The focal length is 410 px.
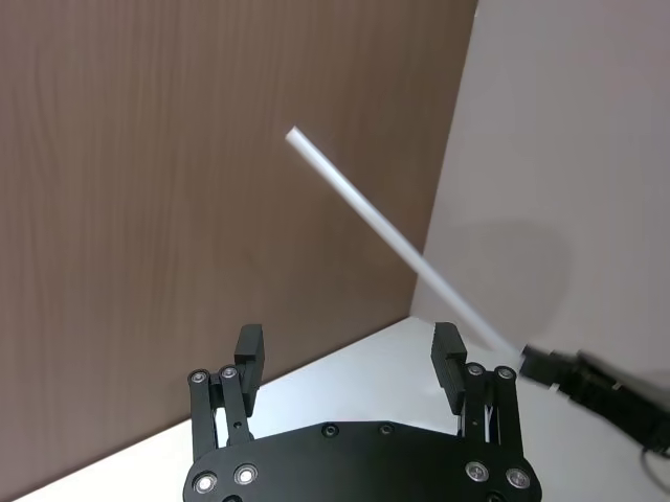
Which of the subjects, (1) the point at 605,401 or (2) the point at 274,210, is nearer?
(1) the point at 605,401

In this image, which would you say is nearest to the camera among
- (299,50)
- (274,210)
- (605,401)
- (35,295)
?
(605,401)

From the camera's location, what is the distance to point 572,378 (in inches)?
10.77

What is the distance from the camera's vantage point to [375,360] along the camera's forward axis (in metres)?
0.704

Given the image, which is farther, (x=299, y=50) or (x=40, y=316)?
(x=299, y=50)

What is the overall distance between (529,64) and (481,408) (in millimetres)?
675

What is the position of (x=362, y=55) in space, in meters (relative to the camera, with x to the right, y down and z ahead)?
(0.037, -0.254, 0.527)

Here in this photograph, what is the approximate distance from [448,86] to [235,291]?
20.15 inches

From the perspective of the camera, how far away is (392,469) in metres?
0.126

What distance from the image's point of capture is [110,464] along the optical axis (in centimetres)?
41.2

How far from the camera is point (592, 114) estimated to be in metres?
0.610

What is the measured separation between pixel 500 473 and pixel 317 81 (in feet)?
1.500

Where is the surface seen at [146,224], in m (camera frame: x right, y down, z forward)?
(-0.175, -0.027, 0.382)

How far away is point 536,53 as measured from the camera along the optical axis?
2.115 feet

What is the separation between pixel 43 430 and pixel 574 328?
733 mm

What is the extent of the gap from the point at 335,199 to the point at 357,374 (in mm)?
280

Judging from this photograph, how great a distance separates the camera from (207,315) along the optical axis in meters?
0.472

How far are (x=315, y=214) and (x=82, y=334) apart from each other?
0.996 ft

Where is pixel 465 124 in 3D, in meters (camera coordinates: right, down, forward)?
(0.237, -0.232, 0.742)

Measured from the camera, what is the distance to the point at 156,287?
41.0cm

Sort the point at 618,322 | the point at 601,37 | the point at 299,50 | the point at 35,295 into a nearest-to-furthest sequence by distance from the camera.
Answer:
the point at 35,295 → the point at 299,50 → the point at 601,37 → the point at 618,322

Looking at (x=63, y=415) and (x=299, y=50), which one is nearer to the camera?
(x=63, y=415)

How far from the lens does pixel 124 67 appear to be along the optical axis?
326mm
